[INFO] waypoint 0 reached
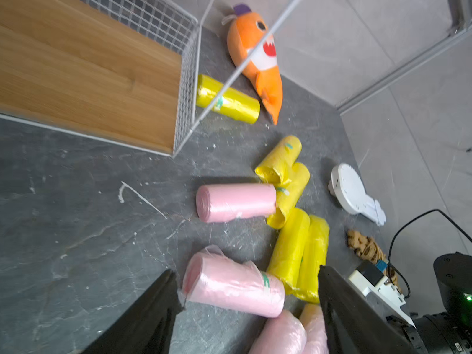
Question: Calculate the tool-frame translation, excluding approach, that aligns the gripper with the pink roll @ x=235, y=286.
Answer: Left 1.6 centimeters, down 13.8 centimeters

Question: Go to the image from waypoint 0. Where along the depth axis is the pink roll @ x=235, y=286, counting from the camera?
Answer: About 23.9 centimeters

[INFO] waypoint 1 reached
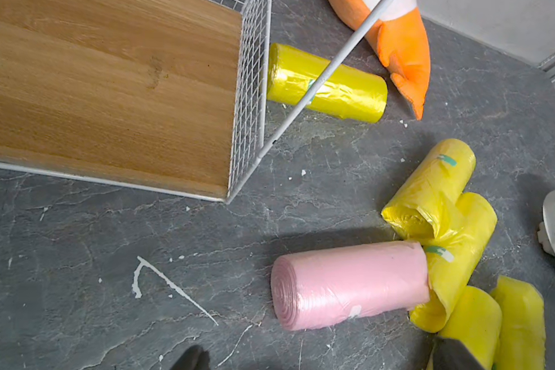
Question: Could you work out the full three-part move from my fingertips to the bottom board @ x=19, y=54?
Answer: Left 21.2 centimeters, up 2.7 centimeters, forward 20.1 centimeters

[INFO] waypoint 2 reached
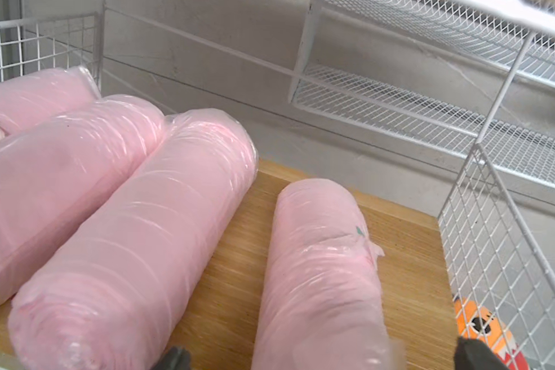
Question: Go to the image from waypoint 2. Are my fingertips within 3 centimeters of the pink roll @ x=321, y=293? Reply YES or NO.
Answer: NO

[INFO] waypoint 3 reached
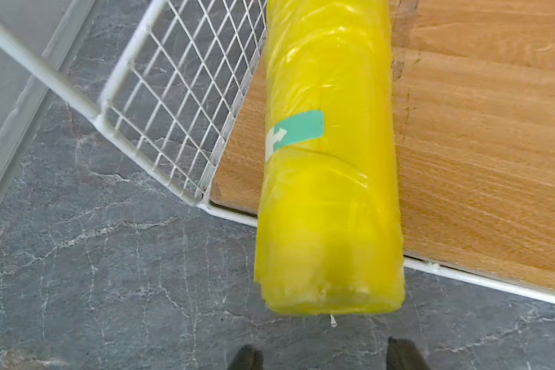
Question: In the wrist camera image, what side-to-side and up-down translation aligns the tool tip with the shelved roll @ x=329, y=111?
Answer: Right 0.1 centimeters, up 4.4 centimeters

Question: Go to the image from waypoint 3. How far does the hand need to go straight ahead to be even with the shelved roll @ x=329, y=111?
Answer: About 5.3 centimeters

